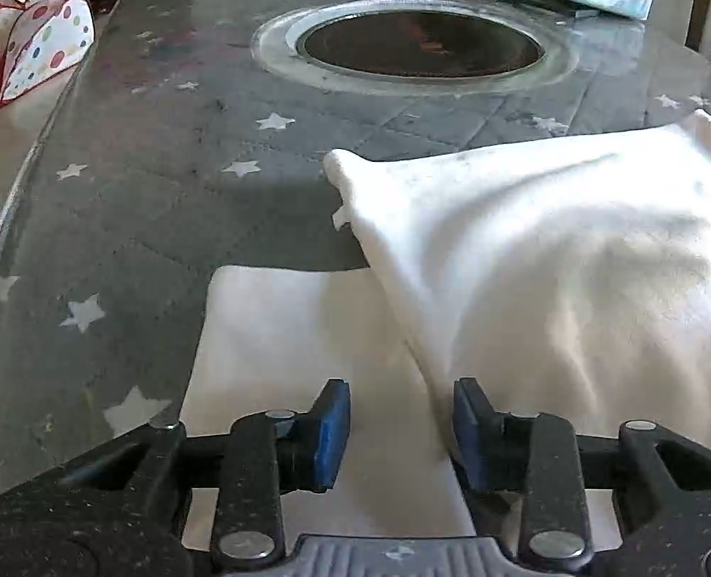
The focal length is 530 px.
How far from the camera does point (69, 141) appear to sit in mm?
351

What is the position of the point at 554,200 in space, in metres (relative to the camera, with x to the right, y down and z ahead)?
(0.103, -0.046, 0.261)

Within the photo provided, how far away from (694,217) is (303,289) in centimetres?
21.7

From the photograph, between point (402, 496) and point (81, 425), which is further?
point (81, 425)

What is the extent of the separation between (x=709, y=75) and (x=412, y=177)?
0.422m

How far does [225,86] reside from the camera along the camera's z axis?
15.73 inches

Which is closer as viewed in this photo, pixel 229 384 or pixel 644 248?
pixel 229 384

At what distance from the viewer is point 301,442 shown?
10.6 centimetres

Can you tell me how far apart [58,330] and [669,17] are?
2.696 meters

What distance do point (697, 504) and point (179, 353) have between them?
188 millimetres

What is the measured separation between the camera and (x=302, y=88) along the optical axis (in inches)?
15.33

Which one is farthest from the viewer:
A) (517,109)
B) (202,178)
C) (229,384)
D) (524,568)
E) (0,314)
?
(517,109)

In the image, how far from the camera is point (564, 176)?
0.276 metres

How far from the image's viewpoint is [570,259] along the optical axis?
22.7 cm

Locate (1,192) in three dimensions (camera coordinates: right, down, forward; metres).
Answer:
(-1.309, -0.331, 1.613)

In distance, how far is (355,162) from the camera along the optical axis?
0.267 metres

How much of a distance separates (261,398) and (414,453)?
0.175ft

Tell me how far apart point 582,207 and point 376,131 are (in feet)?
0.467

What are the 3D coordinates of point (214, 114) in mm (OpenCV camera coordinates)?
(-104, -125, 363)

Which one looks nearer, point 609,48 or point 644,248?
point 644,248

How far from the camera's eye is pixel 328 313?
21.2 cm

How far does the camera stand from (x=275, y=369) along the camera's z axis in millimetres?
184

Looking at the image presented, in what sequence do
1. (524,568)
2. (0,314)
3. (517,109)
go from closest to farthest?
(524,568), (0,314), (517,109)
